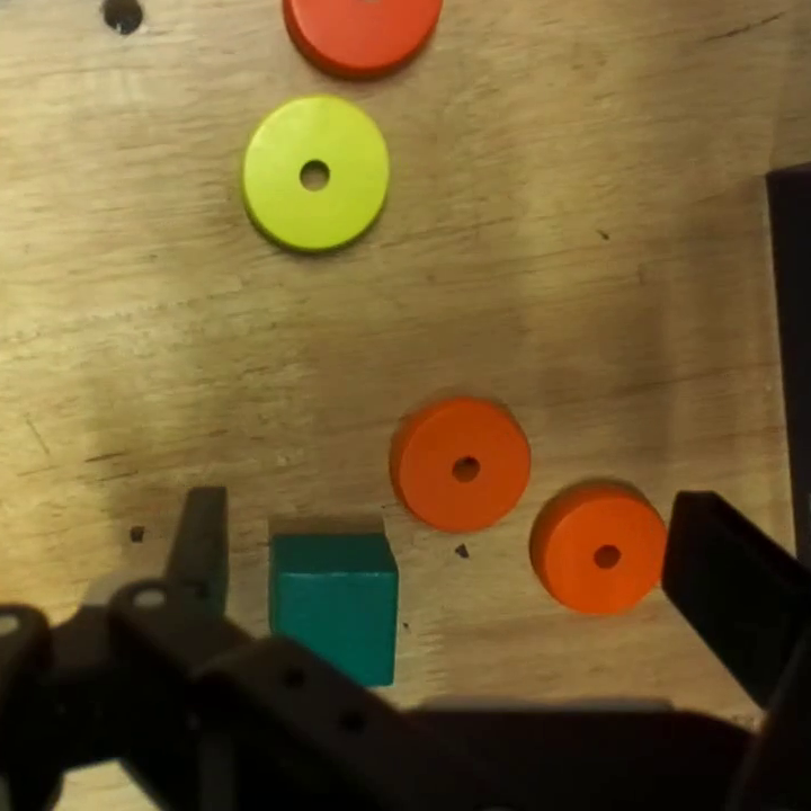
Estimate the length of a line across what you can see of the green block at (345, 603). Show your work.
Real span ≈ 3.3 cm
Edge pixels: (268, 603), (398, 603)
Span in the image = 398 - 268 = 130 px
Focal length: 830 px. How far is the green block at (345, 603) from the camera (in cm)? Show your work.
Depth = focal length · real span / span in the image = 830 · 3.3 / 130 = 21.1 cm
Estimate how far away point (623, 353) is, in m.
0.224
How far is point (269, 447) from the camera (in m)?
0.225
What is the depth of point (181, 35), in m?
0.197
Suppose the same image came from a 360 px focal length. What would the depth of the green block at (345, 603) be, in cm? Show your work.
Depth = focal length · real span / span in the image = 360 · 3.3 / 130 = 9.1 cm
